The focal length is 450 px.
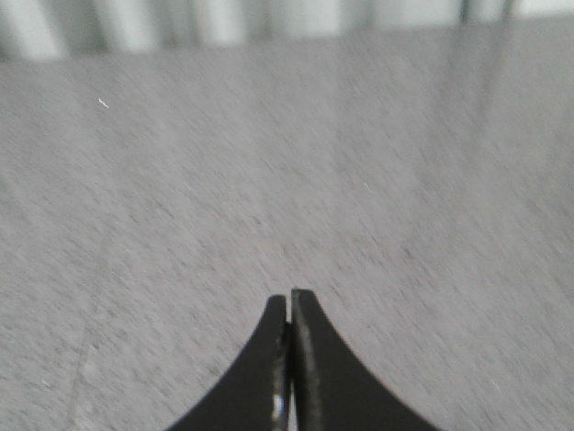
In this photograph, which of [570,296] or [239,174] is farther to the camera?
[239,174]

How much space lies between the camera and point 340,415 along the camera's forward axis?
0.214 ft

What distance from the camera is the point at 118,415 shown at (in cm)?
26.8

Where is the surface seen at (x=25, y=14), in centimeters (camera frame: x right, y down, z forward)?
(-34.2, -26.3, 58.6)

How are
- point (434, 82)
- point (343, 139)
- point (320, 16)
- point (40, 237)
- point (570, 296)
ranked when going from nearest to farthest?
point (570, 296)
point (40, 237)
point (343, 139)
point (434, 82)
point (320, 16)

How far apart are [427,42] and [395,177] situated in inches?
12.38

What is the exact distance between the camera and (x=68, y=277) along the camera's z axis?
344mm

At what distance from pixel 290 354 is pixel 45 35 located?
2.177 ft

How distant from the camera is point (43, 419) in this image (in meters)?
0.27

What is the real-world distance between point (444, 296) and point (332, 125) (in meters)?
0.24

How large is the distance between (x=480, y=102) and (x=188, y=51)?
1.283 feet

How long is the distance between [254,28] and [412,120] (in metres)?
0.29

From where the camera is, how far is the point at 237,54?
625mm

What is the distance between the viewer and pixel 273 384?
0.07 meters

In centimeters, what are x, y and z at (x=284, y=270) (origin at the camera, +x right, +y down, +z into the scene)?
(-0.2, 4.2, 34.4)

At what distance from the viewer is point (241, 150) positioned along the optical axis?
1.509 ft

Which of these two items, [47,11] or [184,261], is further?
[47,11]

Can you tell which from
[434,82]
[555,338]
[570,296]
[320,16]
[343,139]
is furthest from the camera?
[320,16]

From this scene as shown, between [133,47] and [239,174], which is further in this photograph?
[133,47]

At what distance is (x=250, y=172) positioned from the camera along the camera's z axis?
0.43 m

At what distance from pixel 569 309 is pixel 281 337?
0.30m

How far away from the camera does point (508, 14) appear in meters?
0.69

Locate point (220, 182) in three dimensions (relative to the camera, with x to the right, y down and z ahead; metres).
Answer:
(-0.062, -0.031, 0.423)
